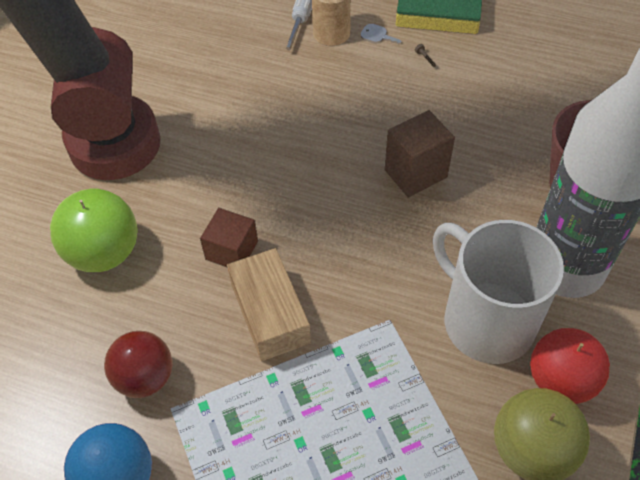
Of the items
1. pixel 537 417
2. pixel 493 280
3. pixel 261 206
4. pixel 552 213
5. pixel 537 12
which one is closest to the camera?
pixel 537 417

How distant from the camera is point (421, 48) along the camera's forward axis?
2.978 ft

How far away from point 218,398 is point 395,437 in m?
0.155

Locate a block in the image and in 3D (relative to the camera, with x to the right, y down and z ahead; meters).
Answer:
(269,304), at (-0.044, 0.056, 0.693)

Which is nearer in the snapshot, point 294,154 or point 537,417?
point 537,417

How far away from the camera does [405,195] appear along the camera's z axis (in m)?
0.803

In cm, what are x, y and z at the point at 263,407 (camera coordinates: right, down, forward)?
(-4.8, 14.4, 68.0)

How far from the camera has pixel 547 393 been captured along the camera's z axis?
619 millimetres

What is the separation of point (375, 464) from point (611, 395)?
0.213 meters

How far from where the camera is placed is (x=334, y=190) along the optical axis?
80.8 centimetres

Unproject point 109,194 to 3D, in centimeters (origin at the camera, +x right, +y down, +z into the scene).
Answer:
(-19.4, -4.2, 73.1)

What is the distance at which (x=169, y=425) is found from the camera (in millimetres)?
673

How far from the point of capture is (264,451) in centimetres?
65.8

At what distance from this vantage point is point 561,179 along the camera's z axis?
0.640 m

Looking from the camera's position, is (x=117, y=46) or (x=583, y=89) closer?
(x=117, y=46)

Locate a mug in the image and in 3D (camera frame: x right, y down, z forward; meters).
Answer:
(503,276), at (0.168, 0.033, 0.724)

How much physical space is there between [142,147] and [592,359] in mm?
472

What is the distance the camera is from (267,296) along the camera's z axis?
69.8cm

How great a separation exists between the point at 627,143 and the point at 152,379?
0.411m
